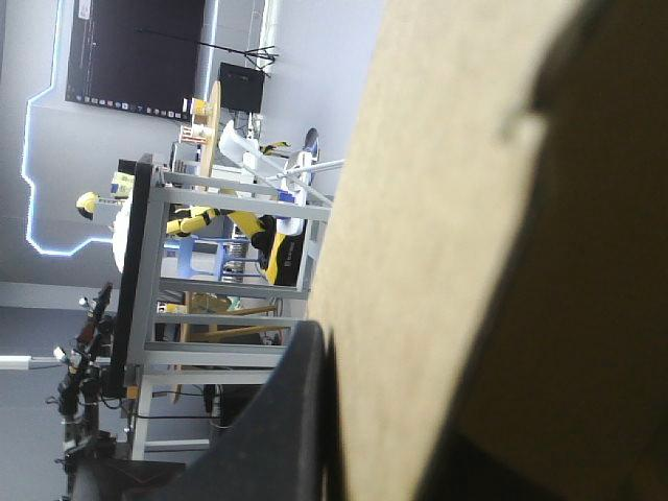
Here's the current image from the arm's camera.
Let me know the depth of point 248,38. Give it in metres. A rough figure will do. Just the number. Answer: 5.1
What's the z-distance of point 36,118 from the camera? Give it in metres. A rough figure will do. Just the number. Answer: 4.8
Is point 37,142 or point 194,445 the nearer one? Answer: point 194,445
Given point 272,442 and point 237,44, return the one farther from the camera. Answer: point 237,44
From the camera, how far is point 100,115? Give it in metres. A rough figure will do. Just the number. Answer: 4.9
